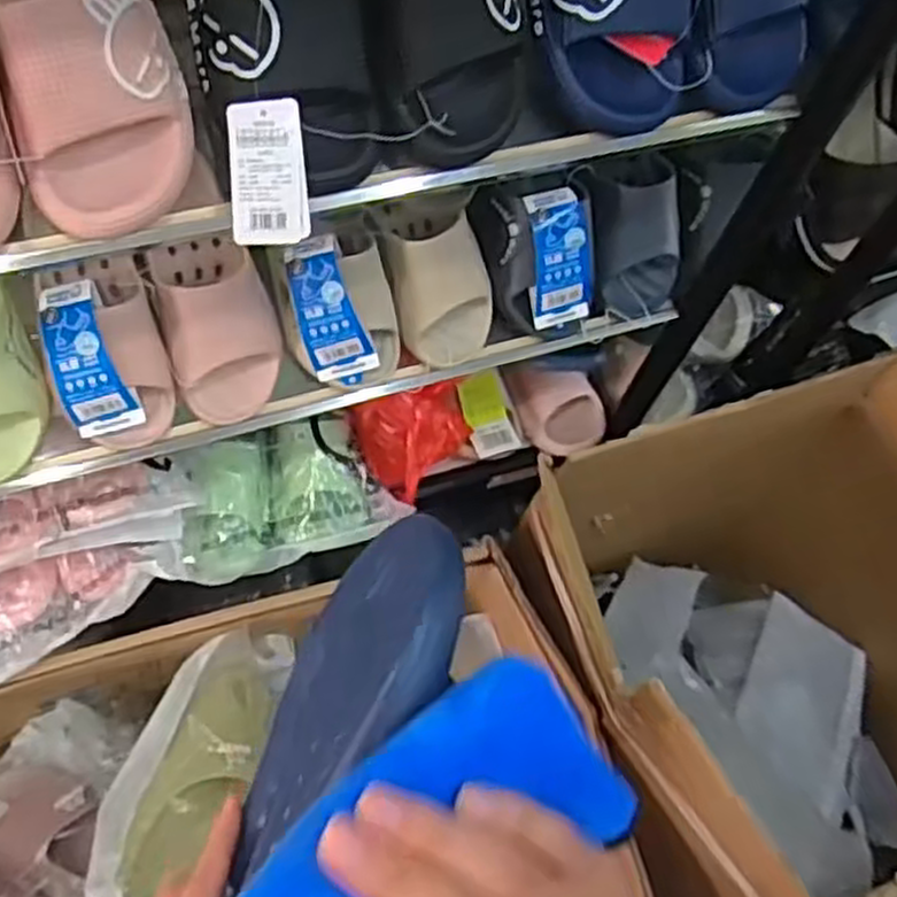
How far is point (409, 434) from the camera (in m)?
0.95
